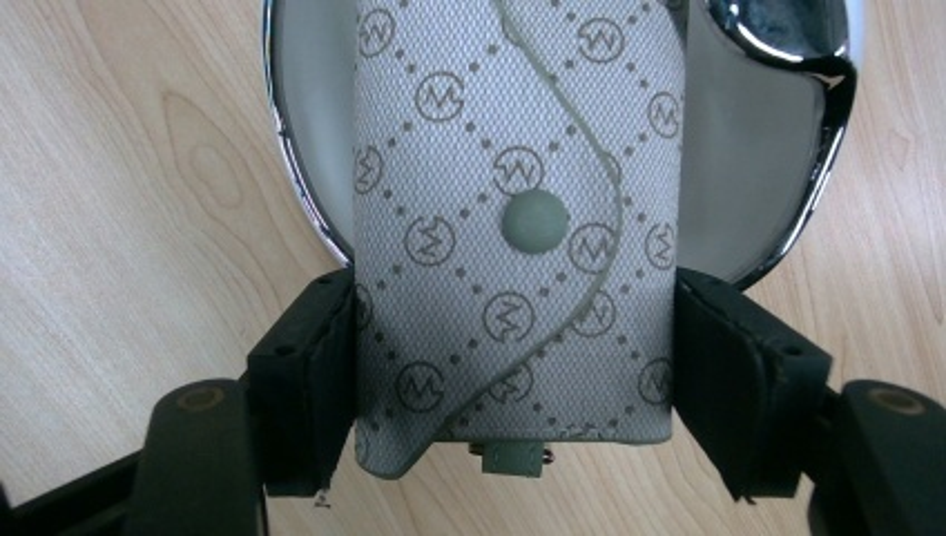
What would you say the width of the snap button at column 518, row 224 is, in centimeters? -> About 1.0 cm.
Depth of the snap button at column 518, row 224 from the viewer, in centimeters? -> Roughly 7.6 cm from the viewpoint.
